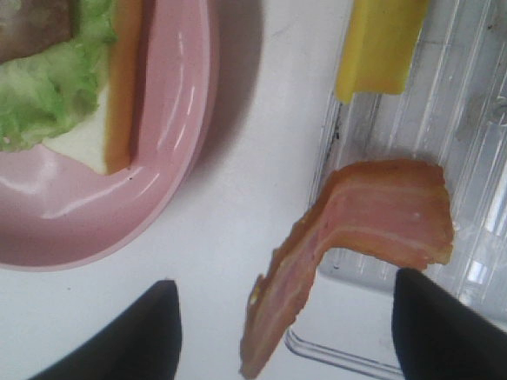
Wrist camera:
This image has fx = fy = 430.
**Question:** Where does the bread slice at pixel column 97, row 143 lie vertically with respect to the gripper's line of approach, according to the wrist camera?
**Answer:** Estimate: 2.4 cm up.

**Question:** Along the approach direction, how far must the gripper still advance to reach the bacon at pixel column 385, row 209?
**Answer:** Estimated 7.3 cm.

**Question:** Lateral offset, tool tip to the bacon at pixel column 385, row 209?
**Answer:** 4.8 cm right, approximately.

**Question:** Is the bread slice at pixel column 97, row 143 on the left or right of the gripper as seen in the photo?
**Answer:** Left for the bread slice at pixel column 97, row 143.

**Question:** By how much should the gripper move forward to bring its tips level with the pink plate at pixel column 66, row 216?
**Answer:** Approx. 10.8 cm.

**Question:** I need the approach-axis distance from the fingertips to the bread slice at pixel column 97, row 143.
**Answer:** About 8.8 cm, forward only.

